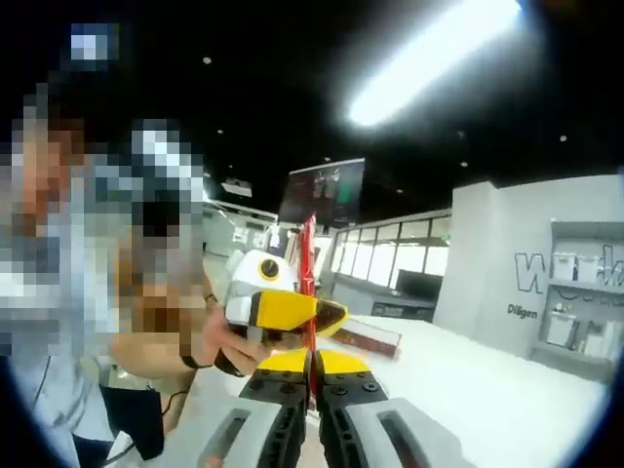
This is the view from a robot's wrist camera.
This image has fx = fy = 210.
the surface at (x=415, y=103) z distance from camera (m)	1.5
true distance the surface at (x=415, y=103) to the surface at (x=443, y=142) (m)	0.7
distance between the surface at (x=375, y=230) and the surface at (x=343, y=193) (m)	4.6
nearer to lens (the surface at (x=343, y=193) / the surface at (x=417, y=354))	surface at (x=417, y=354)
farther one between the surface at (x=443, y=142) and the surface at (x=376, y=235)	surface at (x=376, y=235)
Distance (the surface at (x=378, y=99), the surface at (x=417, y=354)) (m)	2.0
